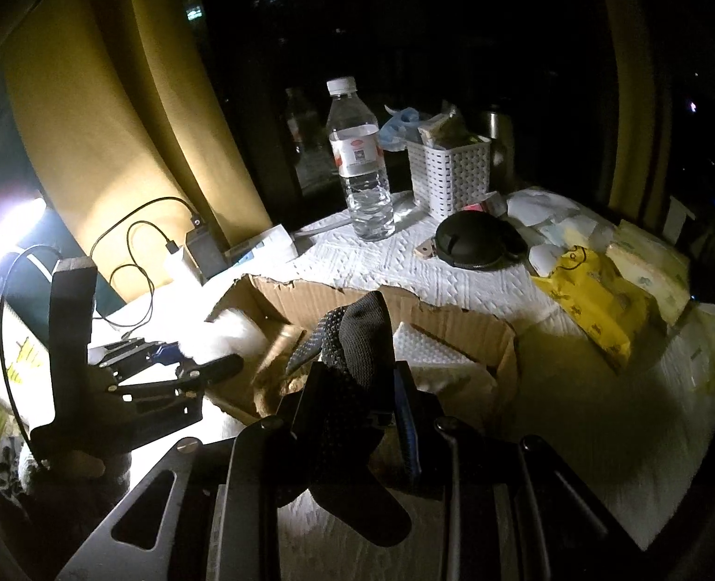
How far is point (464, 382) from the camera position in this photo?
0.162m

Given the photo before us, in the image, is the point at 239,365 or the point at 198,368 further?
the point at 239,365

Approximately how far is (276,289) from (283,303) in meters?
0.018

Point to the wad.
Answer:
[228,335]

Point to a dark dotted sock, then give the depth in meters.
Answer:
(358, 343), 0.125 meters

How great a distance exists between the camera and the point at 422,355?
20.6 cm

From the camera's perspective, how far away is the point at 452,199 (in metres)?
0.366

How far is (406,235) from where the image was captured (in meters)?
0.391

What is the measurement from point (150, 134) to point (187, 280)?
7.96 inches

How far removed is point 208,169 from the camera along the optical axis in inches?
11.94

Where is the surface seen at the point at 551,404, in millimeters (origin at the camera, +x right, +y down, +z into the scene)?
(165, 97, 187)

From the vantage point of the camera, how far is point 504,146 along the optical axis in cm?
36.1

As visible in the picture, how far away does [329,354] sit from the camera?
127mm

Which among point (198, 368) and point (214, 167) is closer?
point (198, 368)

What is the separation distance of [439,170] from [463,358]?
252mm

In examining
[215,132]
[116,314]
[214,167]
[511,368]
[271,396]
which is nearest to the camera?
[511,368]

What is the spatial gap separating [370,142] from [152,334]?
1.282ft

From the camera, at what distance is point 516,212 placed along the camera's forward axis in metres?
0.344

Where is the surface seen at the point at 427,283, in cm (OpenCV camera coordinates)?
(7.9, -0.8, 31.7)
